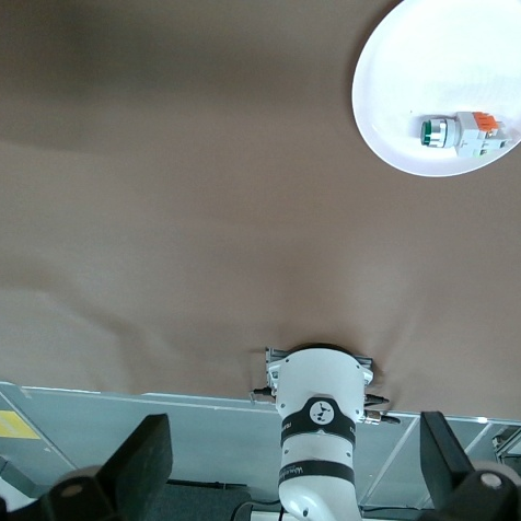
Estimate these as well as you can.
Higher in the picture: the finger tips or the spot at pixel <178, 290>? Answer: The spot at pixel <178, 290>
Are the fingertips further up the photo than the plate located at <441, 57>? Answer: No
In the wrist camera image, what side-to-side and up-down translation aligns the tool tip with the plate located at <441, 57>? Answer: 4.7 inches right / 8.7 inches up
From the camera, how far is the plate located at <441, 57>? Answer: About 15.0 inches
